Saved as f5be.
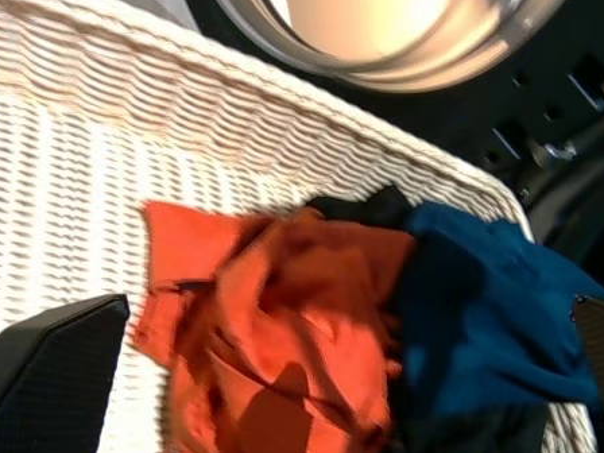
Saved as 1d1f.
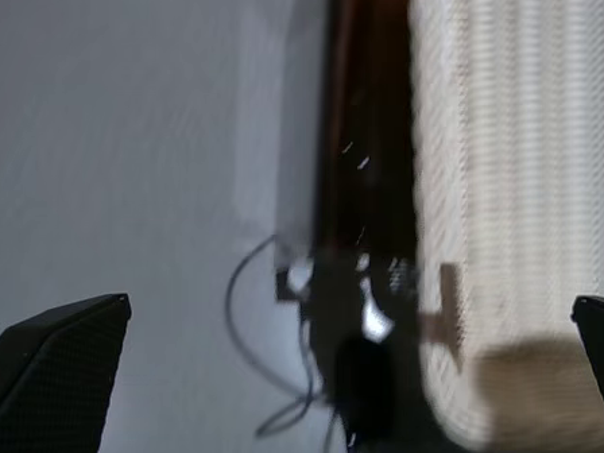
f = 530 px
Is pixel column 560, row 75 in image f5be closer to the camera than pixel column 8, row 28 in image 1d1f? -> yes
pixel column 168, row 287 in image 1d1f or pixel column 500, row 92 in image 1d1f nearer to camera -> pixel column 500, row 92 in image 1d1f
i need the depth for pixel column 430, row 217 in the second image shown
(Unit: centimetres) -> 23.3
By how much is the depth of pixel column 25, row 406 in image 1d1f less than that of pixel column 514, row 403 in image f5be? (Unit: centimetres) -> 21.1
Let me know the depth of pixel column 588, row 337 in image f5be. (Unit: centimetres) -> 10.6
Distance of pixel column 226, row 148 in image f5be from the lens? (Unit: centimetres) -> 28.8
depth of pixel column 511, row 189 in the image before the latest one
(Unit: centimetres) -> 41.3
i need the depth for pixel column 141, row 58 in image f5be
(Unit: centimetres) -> 23.5
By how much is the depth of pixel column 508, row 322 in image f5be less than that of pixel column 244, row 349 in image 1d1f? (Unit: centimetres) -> 31.4
